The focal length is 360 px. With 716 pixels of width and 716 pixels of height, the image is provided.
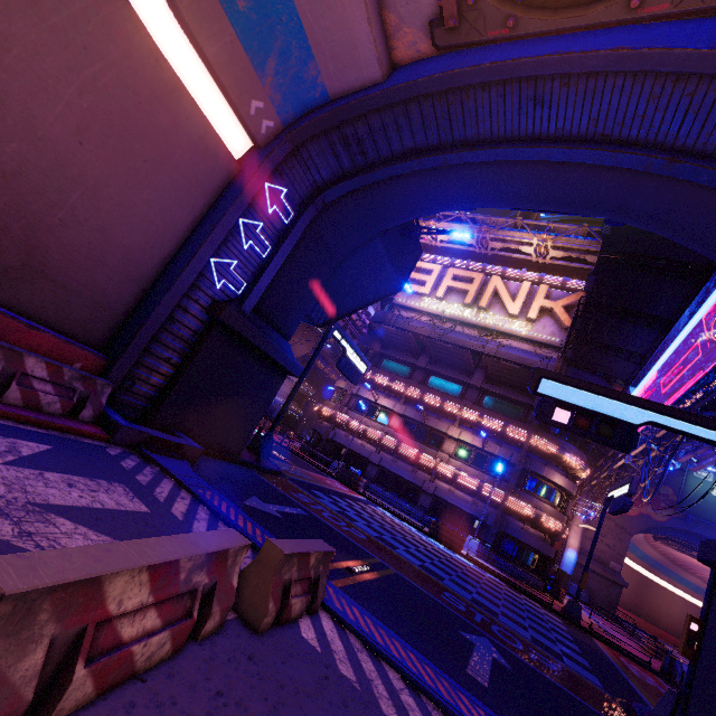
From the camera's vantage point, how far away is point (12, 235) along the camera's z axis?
270 inches

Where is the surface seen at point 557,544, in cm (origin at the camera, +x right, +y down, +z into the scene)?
(2362, 2203, 4234)

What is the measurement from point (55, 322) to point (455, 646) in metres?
10.6

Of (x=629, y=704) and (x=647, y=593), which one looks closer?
(x=629, y=704)

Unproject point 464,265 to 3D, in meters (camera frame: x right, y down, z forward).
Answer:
(10.28, -8.88, 34.44)

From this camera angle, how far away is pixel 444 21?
7.57 m

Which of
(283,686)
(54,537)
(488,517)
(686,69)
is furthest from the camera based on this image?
(488,517)

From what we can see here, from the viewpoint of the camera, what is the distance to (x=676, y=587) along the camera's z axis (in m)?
60.0

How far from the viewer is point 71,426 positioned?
6746 mm

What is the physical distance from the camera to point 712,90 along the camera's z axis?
6770mm

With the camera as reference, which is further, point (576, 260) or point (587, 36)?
point (576, 260)

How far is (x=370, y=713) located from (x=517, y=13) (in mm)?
11234

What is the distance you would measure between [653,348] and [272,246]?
22.1m

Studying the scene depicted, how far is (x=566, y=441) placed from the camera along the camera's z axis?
87.8 ft

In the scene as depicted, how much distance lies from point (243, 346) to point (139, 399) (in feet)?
10.5

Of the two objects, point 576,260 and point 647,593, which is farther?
point 647,593

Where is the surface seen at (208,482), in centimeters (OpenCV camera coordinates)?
(-354, 296, 849)

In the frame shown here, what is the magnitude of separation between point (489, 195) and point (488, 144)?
249 cm

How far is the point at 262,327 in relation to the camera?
39.0 feet

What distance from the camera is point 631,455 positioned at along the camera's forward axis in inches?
950

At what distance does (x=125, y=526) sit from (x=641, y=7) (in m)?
11.4

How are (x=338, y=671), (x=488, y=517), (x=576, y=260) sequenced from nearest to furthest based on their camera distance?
(x=338, y=671) < (x=488, y=517) < (x=576, y=260)

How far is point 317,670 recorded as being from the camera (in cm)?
386
